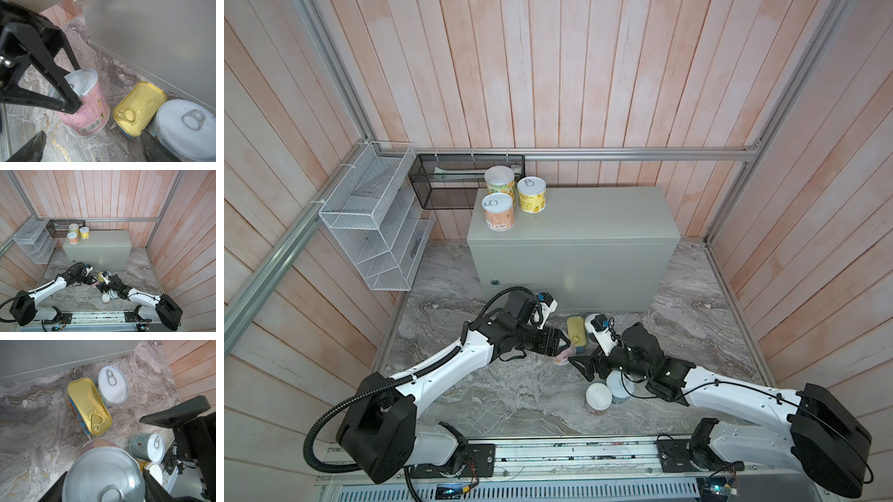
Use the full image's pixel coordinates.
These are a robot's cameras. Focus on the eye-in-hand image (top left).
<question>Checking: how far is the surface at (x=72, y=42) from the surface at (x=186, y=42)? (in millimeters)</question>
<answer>387</answer>
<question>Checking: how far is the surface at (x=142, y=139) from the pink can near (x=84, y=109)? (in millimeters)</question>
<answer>62</answer>
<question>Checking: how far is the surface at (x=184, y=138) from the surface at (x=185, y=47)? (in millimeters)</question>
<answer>126</answer>
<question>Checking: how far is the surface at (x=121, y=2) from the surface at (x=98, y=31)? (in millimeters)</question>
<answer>122</answer>
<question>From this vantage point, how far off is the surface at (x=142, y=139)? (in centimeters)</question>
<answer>9.8</answer>
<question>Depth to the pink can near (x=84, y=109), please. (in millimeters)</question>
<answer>105</answer>
